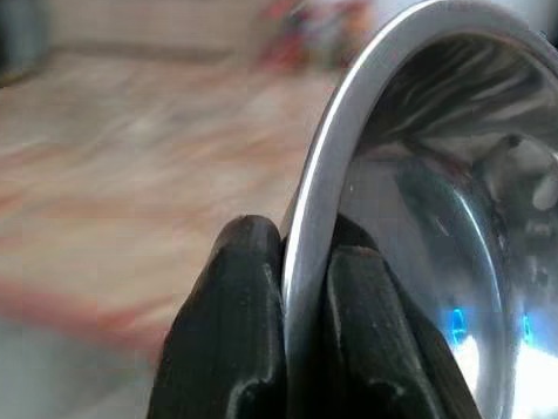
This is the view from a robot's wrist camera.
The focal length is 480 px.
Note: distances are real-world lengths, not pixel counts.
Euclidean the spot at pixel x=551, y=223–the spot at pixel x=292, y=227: 13cm
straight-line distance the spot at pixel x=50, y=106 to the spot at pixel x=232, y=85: 42cm
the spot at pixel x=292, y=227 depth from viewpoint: 7cm
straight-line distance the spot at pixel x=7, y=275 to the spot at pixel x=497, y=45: 39cm
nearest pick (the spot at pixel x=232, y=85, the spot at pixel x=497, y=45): the spot at pixel x=497, y=45
